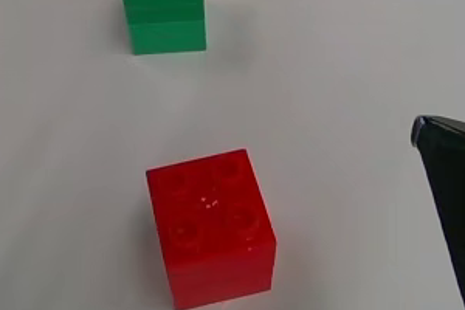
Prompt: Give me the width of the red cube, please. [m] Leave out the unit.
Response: 0.028

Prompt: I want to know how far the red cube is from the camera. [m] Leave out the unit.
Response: 0.154

